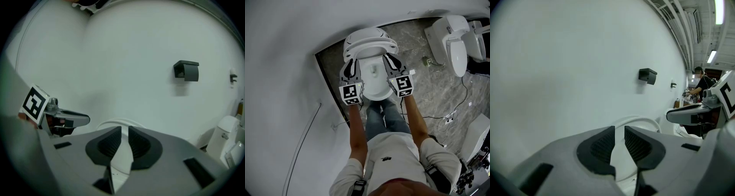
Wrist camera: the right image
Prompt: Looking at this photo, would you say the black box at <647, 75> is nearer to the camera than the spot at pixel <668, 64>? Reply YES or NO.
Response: YES

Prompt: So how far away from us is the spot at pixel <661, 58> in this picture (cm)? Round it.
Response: Roughly 72 cm

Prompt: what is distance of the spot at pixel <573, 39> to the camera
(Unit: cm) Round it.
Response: Roughly 27 cm

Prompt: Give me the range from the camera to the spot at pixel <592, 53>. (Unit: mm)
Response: Roughly 351 mm

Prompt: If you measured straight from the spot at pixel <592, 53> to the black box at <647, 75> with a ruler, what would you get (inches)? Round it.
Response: Roughly 18 in

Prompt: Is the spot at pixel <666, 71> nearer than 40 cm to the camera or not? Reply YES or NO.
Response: NO

